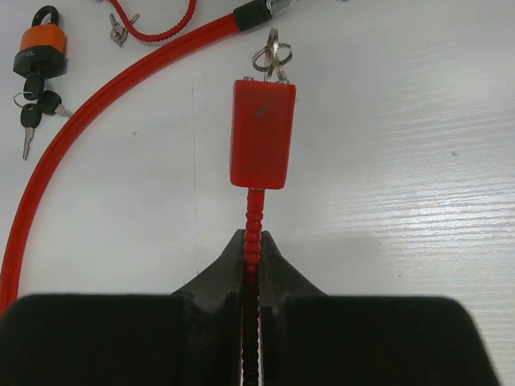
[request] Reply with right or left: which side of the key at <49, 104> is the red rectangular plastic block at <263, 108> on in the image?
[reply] right
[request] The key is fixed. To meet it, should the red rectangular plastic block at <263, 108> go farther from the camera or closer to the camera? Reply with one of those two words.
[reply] farther
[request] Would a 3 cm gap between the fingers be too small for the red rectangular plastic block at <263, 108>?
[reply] no
